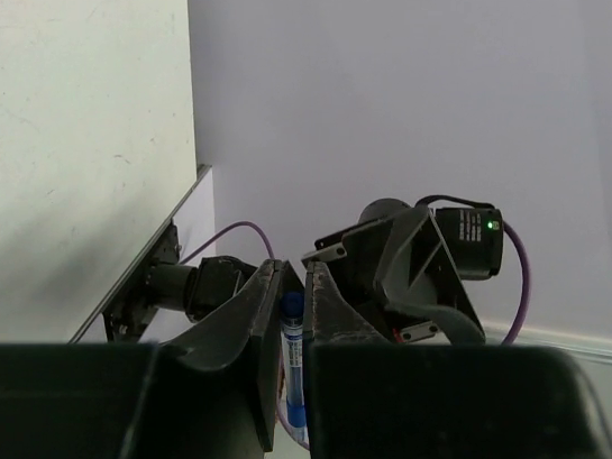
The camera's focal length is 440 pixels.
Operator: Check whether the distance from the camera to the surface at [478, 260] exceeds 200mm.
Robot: Yes.
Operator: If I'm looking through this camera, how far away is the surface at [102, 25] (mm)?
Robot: About 419mm.
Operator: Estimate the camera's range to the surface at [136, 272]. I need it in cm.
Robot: About 56.0cm.
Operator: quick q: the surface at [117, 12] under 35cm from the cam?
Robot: No.
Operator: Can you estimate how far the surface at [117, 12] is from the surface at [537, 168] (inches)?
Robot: About 25.9in.
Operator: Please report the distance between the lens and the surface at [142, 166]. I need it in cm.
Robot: About 54.3cm.
